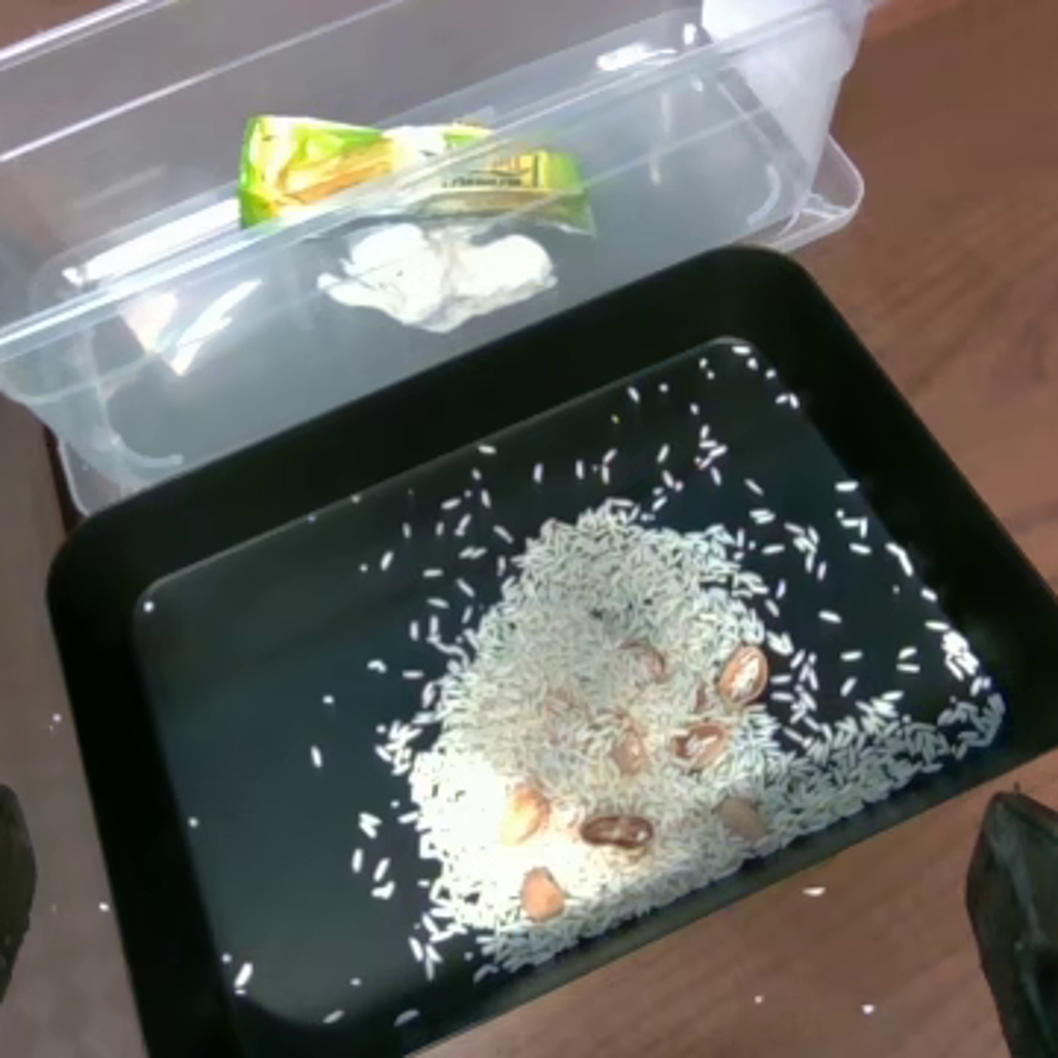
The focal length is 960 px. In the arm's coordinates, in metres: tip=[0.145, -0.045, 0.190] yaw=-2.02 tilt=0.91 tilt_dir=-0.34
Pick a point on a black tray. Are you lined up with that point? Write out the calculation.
Black tray: at (207, 671)
Going straight down, the gripper lands at: (583, 962)
Gap right in the picture ≈ -0.123 m
Gap up in the picture ≈ 0.089 m
Picture right, in the arm's axes = (cos(yaw), sin(yaw)) = (cos(-2.02), sin(-2.02)) = (-0.434, -0.901)
Picture up, in the arm's axes = (-sin(yaw), cos(yaw)) = (0.901, -0.434)
Move = gap right × picture right + gap up × picture up = -0.123 × (-0.434, -0.901) + 0.089 × (0.901, -0.434) = (0.134, 0.072) m
Goal = tip + move = (0.145, -0.045) + (0.134, 0.072) = (0.279, 0.027) m
Distance to move = √(0.134² + 0.072²) = 0.152 m
Lined up (within 0.02 m)? 0.152 ≥ 0.02, so no
